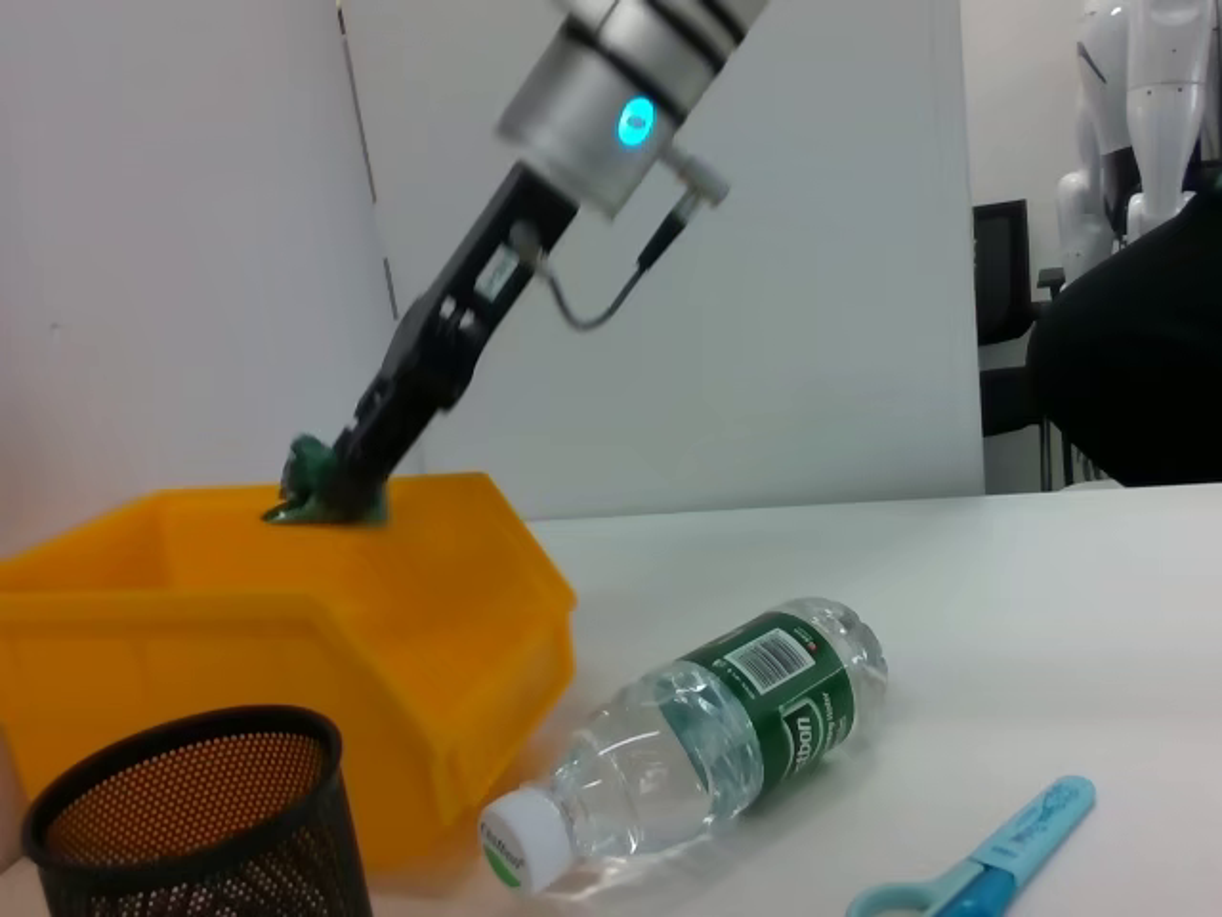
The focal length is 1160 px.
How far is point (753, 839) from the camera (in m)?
0.428
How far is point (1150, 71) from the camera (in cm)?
170.9
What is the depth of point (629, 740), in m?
0.411
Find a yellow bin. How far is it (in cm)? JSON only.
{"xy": [417, 629], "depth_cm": 53.9}
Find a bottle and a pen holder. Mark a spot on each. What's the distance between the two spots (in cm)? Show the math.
Bottle: at (701, 736), depth ≈ 41.4 cm
Pen holder: at (214, 812), depth ≈ 35.0 cm
Offset in the image plane ≈ 15.1 cm
Depth offset = 41.4 - 35.0 = 6.4 cm
Total distance = √(offset in the image plane² + depth offset²) = √(15.1² + 6.4²) = 16.4 cm
